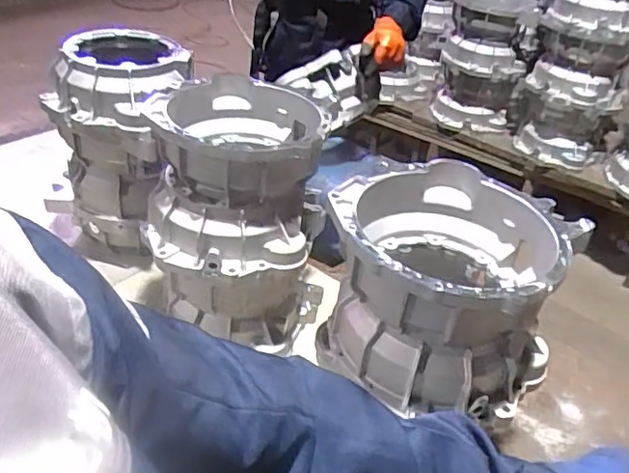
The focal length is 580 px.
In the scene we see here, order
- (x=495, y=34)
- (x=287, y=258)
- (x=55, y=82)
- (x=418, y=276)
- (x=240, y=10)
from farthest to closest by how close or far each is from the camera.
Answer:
(x=495, y=34)
(x=240, y=10)
(x=55, y=82)
(x=287, y=258)
(x=418, y=276)

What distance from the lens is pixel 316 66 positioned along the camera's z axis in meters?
1.307

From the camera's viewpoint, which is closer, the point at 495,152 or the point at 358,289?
the point at 358,289

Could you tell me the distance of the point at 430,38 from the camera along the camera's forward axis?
2670 mm

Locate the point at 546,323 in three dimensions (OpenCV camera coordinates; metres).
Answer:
(0.566, 0.213, 1.417)

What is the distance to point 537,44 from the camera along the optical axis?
2.251 m

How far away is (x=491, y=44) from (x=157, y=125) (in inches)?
63.22

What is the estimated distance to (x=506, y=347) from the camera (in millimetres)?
819

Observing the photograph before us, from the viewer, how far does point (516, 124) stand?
2.297 metres

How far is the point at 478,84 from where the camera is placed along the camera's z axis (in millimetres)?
2272

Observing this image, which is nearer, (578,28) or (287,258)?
(287,258)

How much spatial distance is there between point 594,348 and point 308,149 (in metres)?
0.905

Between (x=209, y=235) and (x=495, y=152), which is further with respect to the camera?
(x=495, y=152)

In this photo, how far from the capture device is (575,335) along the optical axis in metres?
1.409

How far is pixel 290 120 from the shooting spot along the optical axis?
47.44 inches

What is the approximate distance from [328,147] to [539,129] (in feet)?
3.305

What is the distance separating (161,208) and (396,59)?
653 millimetres

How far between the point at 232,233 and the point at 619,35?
1.540 meters

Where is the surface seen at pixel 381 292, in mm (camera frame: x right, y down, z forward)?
(89, 74, 774)

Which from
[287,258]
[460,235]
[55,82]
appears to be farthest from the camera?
[55,82]

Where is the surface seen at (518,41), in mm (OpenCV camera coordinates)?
(765, -728, 2183)

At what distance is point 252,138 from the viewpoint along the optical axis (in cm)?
122.0

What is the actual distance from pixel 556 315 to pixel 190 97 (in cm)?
100.2
